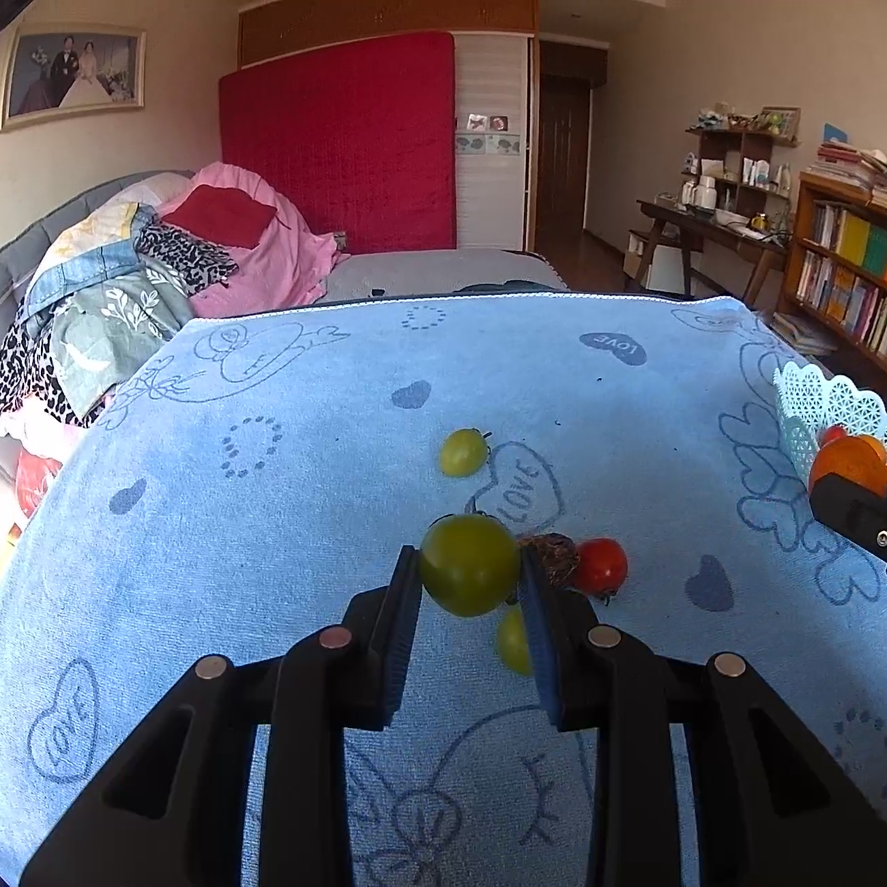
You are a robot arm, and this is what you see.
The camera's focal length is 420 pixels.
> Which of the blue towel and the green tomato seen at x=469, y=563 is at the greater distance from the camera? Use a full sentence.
Checking the blue towel against the green tomato seen at x=469, y=563, the farther from the camera turns out to be the blue towel.
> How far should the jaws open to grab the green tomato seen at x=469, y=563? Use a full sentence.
The green tomato seen at x=469, y=563 is roughly 2.7 cm across.
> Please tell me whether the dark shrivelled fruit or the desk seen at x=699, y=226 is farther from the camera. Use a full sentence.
Checking the dark shrivelled fruit against the desk, the farther from the camera turns out to be the desk.
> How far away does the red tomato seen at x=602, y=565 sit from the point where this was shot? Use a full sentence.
The camera is separated from the red tomato seen at x=602, y=565 by 18.4 cm.
